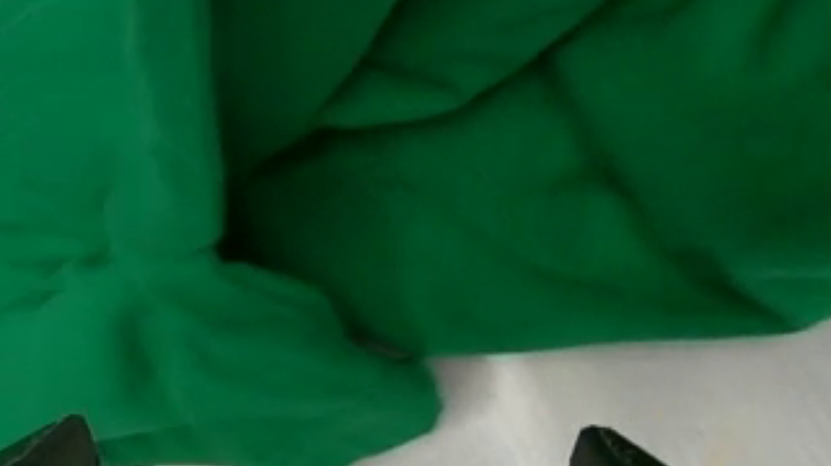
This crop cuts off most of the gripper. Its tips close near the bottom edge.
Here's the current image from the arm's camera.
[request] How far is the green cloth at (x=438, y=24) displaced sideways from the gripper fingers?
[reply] 1.9 centimetres right.
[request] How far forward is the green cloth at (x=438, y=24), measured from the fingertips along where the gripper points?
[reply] About 10.5 centimetres.
